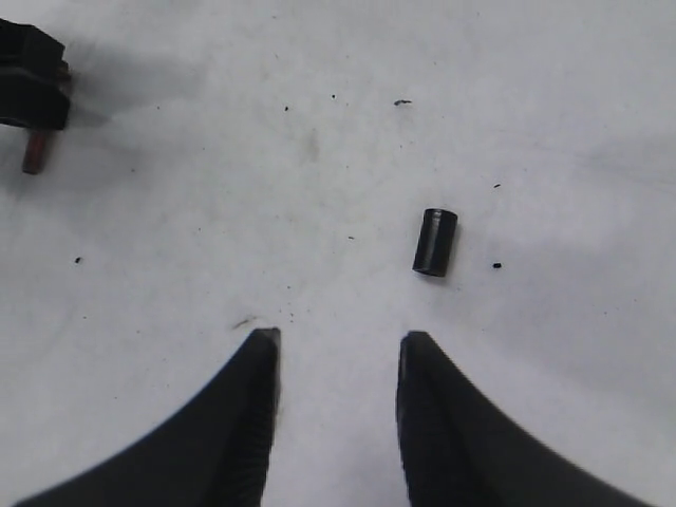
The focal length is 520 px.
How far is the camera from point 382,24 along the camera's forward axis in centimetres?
32.6

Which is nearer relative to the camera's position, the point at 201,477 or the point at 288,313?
the point at 201,477

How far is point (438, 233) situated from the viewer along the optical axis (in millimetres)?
276

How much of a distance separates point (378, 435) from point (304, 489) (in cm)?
4.8

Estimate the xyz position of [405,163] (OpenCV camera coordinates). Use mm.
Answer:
(37, -40, 305)

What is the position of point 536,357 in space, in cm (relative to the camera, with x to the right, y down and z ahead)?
(10.2, 6.6, 27.3)

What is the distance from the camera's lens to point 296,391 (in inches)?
11.25

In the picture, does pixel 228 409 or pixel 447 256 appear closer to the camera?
pixel 228 409

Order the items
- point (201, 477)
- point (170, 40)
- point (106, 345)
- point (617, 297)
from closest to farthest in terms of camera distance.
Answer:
point (201, 477)
point (617, 297)
point (106, 345)
point (170, 40)

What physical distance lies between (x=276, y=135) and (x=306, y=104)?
0.027m

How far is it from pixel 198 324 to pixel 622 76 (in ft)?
0.924

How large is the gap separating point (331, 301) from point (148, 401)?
0.118m

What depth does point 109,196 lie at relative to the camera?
1.071 feet

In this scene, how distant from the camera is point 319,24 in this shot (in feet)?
1.089

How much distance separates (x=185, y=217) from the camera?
1.038 feet

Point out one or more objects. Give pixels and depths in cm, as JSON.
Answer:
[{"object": "short black sleeve", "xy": [435, 242], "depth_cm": 27.6}]

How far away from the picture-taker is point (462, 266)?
0.288 metres

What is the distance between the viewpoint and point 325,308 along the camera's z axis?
29.3 centimetres
